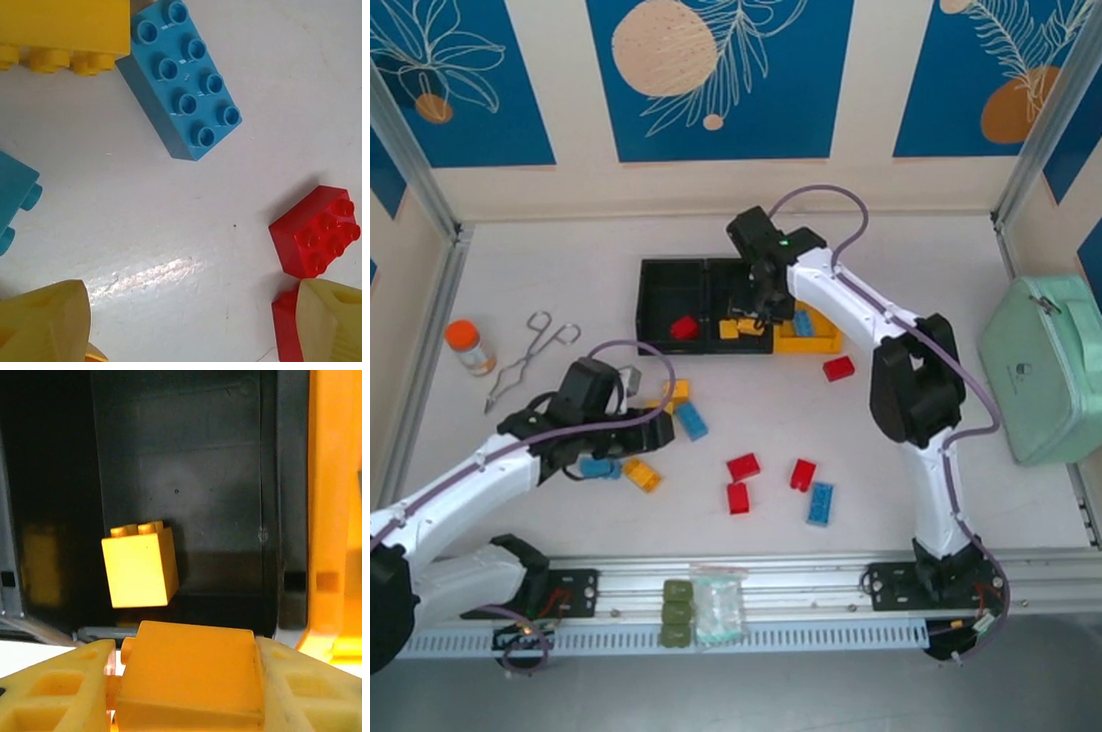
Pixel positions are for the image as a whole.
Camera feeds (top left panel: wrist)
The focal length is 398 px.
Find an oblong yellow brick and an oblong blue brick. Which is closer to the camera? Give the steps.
Oblong yellow brick: pixel (49, 37), depth ~ 12.2 cm
Oblong blue brick: pixel (181, 78), depth ~ 16.2 cm
Comparison: 12.2 < 16.2
Closer to the camera: oblong yellow brick
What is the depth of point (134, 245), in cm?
17.6
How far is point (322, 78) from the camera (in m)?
0.237
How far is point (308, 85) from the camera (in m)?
0.231
